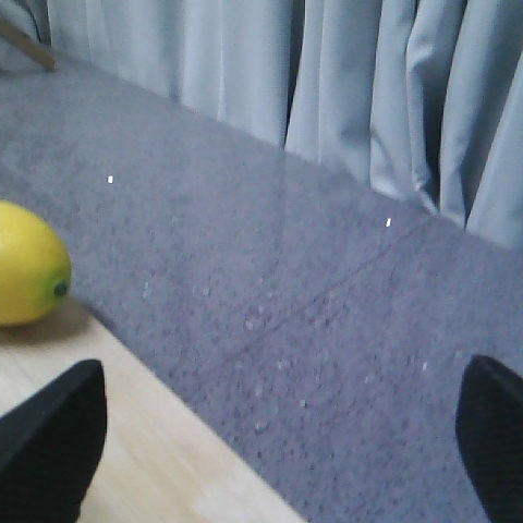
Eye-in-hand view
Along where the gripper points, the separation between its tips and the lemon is 15 centimetres.
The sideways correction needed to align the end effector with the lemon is 14 centimetres to the left.
